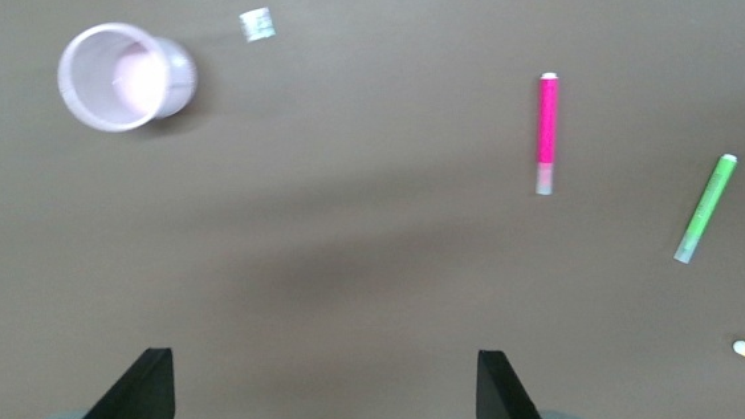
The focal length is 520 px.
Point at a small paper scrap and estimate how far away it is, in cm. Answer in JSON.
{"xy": [255, 24], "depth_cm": 52.1}
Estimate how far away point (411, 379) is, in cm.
59.7
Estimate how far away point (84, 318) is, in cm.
56.7
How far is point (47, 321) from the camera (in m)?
0.566
